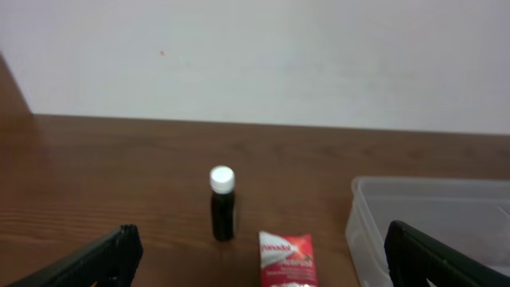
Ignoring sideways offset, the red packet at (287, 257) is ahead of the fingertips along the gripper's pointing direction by 154 millimeters.
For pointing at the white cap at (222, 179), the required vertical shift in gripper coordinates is down.
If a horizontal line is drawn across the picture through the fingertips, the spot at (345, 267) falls below it.
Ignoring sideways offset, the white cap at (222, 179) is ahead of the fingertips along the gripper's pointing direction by 195 millimeters.
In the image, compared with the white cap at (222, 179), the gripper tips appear lower.
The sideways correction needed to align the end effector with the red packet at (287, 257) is 38 millimeters right.
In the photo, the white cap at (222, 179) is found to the left of the gripper.
